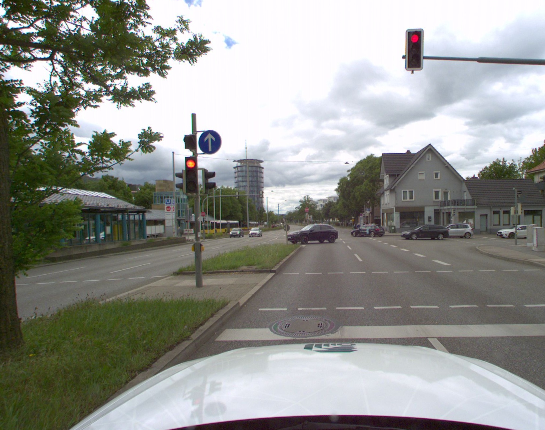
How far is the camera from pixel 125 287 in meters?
9.11

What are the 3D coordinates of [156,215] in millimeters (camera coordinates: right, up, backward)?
(-19969, -112, -61022)

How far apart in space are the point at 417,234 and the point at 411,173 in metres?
16.0

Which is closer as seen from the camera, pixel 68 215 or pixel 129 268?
pixel 68 215

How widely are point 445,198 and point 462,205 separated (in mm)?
4948

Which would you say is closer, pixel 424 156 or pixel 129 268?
pixel 129 268

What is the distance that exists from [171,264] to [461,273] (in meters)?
11.3

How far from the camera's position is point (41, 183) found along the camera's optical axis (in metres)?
3.96

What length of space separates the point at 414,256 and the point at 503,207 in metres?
31.0

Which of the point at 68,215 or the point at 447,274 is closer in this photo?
the point at 68,215

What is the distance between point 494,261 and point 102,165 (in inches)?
506

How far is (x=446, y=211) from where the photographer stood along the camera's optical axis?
127 feet

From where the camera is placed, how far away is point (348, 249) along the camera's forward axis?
1829 cm

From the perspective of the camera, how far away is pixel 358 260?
12.7 m

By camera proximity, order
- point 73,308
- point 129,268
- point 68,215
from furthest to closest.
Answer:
point 129,268
point 73,308
point 68,215

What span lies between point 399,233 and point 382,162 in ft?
45.2

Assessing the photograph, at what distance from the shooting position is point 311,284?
804 cm

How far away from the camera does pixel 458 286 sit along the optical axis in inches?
270

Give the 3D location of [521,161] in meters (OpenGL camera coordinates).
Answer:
(44.50, 9.44, -50.04)

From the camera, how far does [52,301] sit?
7.88 meters

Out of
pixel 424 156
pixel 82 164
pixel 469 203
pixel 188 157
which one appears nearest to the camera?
pixel 82 164

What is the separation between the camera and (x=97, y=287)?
9340 millimetres

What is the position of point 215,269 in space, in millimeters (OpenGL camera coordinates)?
(-1710, -1735, -10539)
